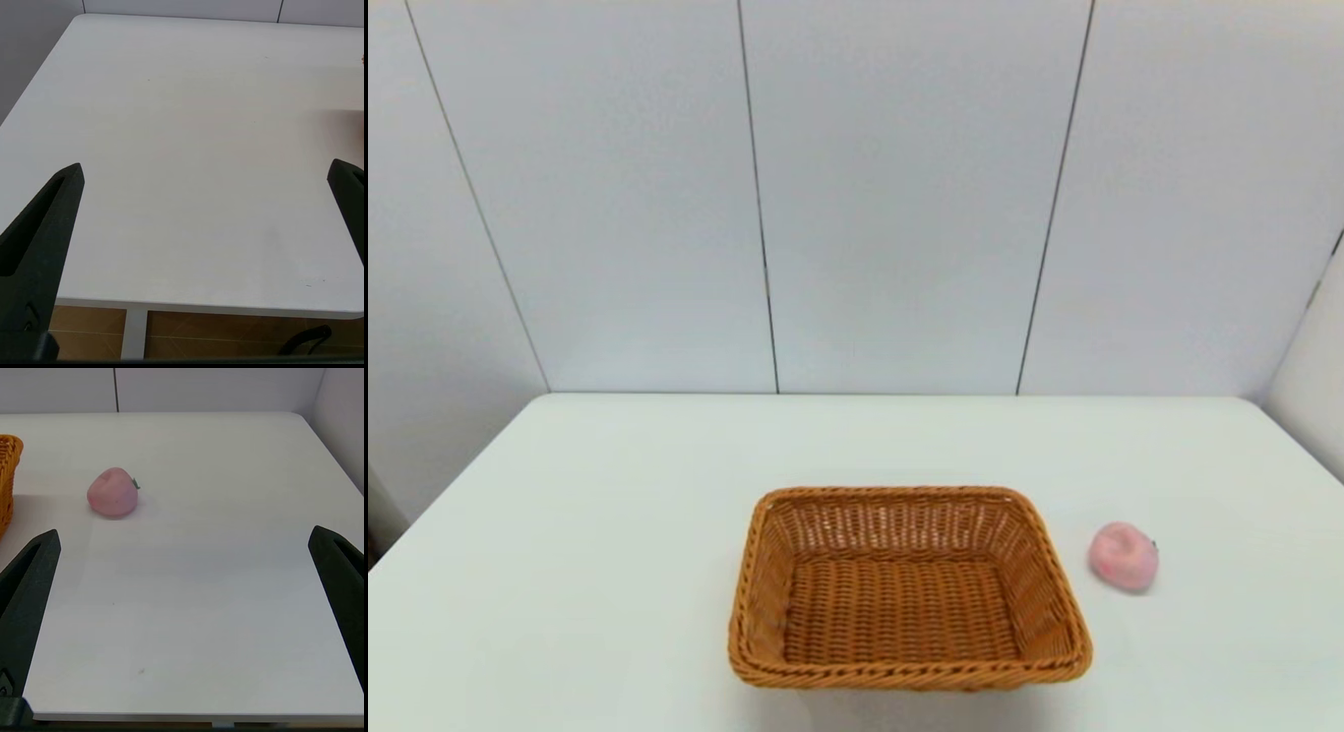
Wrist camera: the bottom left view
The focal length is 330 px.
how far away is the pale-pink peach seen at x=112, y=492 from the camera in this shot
16.0 in
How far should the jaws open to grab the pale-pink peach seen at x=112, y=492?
2.5 in
